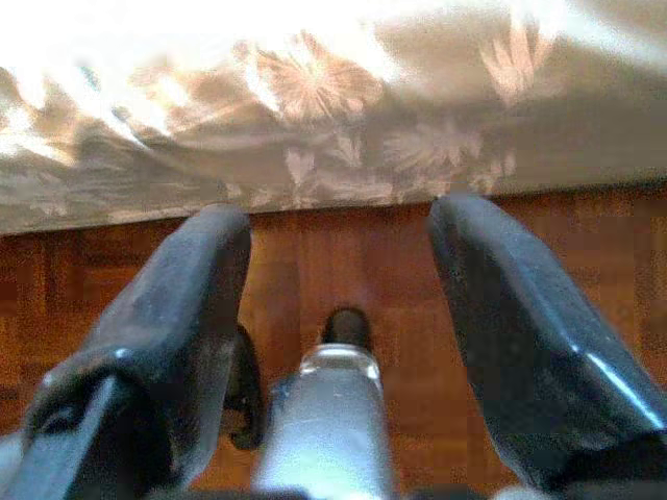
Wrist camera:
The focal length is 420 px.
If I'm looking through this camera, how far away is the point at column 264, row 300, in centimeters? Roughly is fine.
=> 70 cm
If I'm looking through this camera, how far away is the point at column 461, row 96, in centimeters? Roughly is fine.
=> 32 cm
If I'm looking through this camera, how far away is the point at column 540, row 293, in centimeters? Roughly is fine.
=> 6 cm
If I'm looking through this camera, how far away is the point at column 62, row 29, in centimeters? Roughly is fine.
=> 29 cm
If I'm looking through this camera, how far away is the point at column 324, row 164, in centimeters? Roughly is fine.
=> 42 cm
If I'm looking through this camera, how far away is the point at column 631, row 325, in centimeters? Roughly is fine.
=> 63 cm
